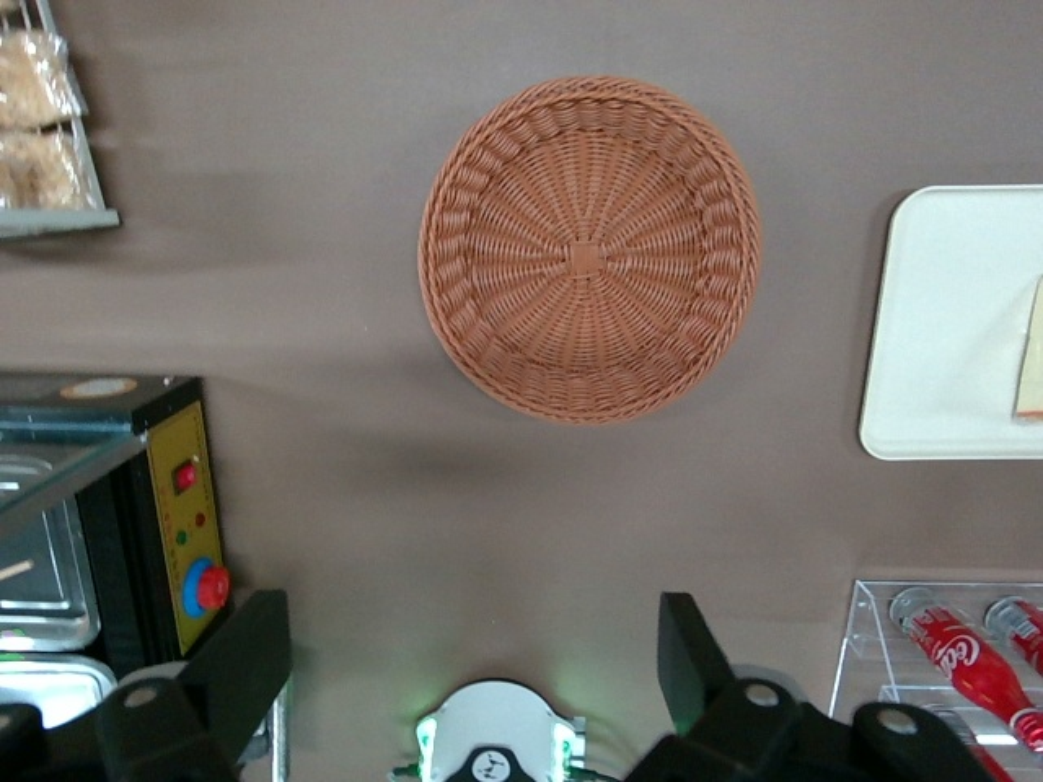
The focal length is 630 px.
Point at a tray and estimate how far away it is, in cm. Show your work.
Location: (965, 245)
Edges: (951, 188), (951, 458)
Apparent size = 458 - 188 = 270 px
Real size ~ 26.9 cm
Depth = focal length * real size / apparent size = 630 * 26.9 / 270 = 62.8 cm
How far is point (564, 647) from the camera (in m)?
0.724
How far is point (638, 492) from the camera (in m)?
0.666
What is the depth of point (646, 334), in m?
0.603
